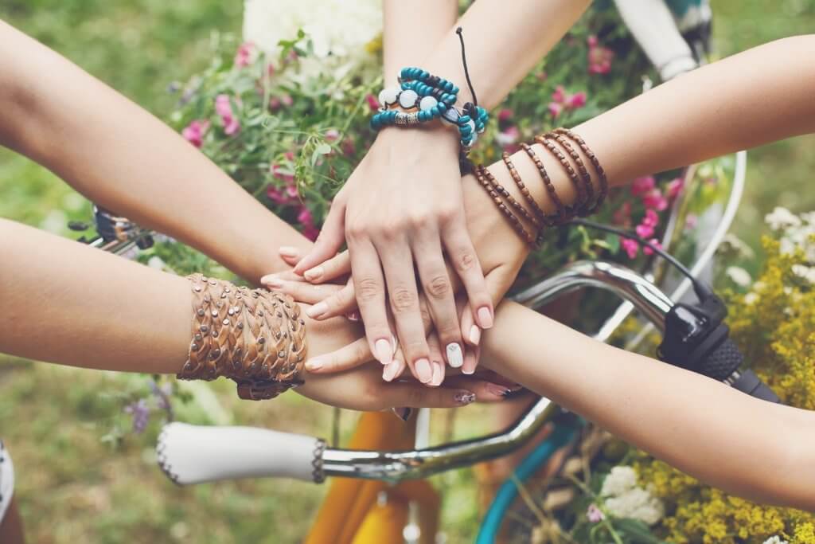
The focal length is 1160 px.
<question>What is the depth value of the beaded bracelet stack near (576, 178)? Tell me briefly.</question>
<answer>Somewhere near 31.3 inches.</answer>
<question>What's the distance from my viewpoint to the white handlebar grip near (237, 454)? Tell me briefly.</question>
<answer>Roughly 32.8 inches.</answer>
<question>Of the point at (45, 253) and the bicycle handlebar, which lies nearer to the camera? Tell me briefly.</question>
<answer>Should be the point at (45, 253).</answer>
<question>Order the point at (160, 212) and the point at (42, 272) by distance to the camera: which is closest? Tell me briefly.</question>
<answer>Going with the point at (42, 272).</answer>
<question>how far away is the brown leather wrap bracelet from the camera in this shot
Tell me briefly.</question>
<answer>Estimated at 29.2 inches.</answer>
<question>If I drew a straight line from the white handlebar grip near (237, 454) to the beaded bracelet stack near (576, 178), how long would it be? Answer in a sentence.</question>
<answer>The distance is about 12.1 inches.</answer>
